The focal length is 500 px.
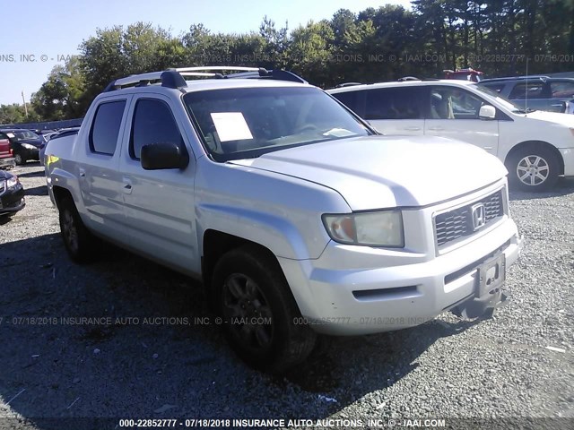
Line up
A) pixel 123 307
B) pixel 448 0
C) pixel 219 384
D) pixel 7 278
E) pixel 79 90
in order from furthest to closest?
pixel 79 90 → pixel 448 0 → pixel 7 278 → pixel 123 307 → pixel 219 384

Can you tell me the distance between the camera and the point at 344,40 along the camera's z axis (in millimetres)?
47375

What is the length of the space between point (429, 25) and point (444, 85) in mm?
40077

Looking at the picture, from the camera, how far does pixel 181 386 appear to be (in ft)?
10.4

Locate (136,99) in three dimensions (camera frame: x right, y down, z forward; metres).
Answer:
(-1.30, -1.00, 4.36)

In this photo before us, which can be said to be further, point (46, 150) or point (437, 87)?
point (437, 87)

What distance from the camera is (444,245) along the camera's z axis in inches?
111

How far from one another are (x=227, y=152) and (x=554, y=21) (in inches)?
1707

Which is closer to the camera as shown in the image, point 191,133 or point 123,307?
point 191,133

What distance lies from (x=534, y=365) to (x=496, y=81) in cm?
1097

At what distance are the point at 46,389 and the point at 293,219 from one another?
2.00m

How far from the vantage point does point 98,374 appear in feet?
11.1

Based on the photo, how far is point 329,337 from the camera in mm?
3596

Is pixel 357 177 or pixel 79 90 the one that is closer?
pixel 357 177

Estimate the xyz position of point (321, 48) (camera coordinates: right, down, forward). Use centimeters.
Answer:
(329, -1585, 4803)

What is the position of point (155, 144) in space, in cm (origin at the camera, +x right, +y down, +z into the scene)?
(-88, -47, 339)

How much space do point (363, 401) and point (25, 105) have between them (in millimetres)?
89619

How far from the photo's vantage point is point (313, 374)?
3182mm

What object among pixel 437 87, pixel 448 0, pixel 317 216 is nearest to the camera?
pixel 317 216

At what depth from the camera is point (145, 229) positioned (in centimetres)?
414

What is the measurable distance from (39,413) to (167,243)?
4.72ft

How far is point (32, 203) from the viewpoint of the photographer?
1065 centimetres

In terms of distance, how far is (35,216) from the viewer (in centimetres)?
913
